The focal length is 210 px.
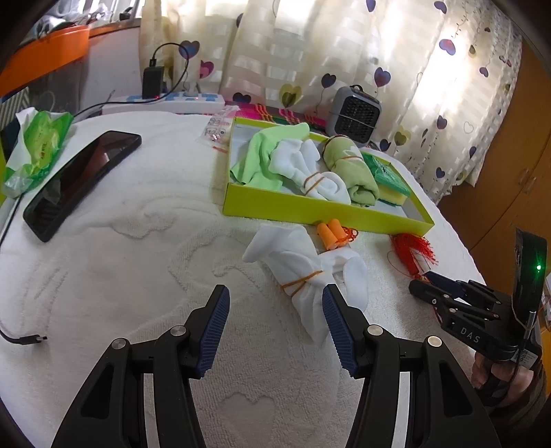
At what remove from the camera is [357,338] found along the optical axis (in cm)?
7.1

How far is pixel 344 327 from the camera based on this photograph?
80mm

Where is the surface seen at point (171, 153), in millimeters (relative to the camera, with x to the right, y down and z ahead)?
(-120, -93, 213)

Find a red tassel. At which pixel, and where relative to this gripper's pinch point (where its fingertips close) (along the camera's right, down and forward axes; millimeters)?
[413,251], offset (181, -12, 104)

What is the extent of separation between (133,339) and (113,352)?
0.052 m

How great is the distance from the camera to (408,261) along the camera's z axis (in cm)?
21.0

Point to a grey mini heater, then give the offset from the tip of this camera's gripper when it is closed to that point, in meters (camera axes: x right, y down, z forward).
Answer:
(354,114), offset (0.176, -0.298, 0.259)

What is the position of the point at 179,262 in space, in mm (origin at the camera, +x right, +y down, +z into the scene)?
(-68, 20, 140)

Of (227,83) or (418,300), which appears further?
(227,83)

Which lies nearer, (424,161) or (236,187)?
(236,187)

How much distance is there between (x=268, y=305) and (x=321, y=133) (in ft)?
1.434

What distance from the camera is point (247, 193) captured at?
16.2cm

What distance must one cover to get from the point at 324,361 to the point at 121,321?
0.137 m

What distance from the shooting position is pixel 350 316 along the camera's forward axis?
8.5 cm

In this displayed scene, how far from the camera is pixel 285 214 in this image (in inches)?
7.35

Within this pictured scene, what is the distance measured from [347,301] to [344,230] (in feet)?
0.252

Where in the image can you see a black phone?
(79, 182)

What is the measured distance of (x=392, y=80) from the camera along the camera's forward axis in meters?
0.429

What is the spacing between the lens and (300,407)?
100mm

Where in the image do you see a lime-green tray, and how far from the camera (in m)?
[310,212], 0.187 m

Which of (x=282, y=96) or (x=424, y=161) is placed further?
(x=424, y=161)
